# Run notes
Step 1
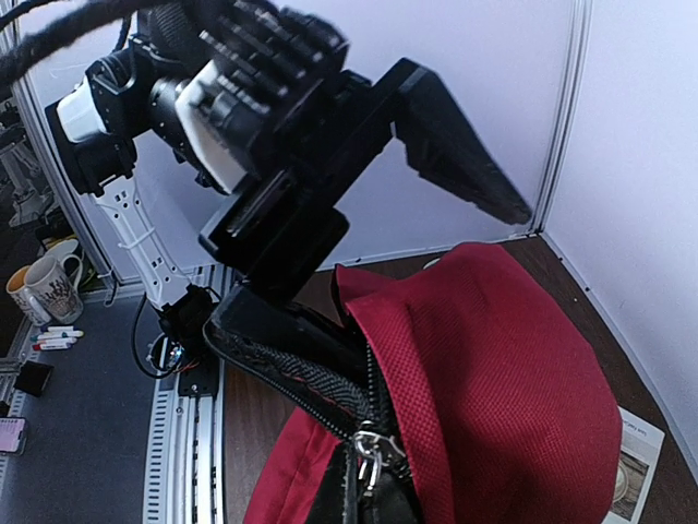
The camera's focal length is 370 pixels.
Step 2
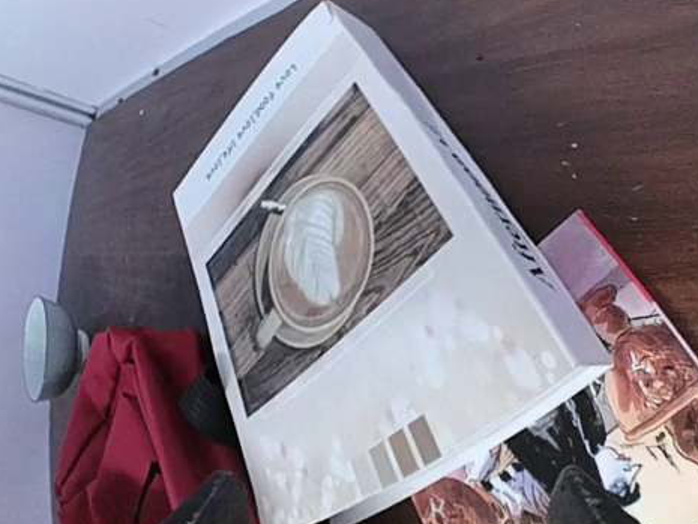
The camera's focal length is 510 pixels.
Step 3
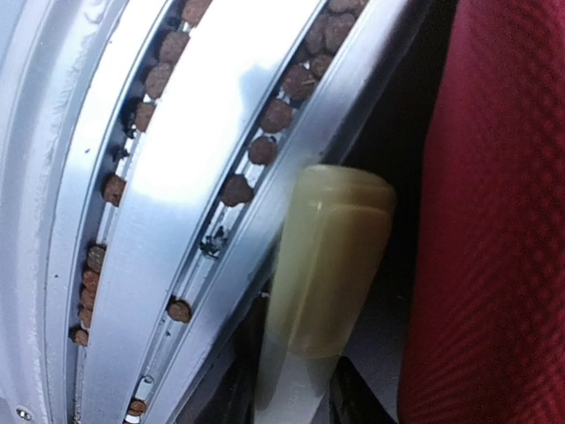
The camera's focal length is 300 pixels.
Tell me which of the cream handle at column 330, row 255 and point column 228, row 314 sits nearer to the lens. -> cream handle at column 330, row 255
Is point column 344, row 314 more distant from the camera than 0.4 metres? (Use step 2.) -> no
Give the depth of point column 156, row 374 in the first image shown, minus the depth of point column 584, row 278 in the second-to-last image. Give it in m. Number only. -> 0.381
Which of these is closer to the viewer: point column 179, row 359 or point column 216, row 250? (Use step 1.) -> point column 216, row 250
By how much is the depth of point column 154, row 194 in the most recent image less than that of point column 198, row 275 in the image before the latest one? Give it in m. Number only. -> 0.214
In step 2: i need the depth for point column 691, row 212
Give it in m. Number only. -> 0.155
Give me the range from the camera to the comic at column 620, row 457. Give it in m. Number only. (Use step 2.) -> 0.154
